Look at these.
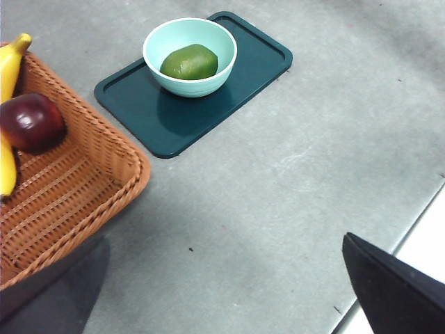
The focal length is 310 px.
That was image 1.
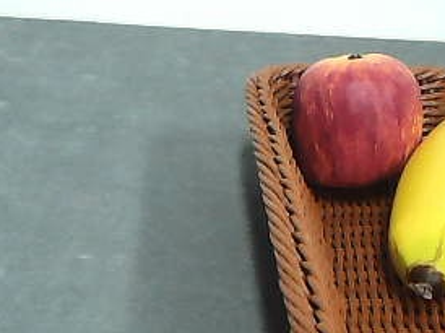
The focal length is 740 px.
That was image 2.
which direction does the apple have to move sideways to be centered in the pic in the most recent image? left
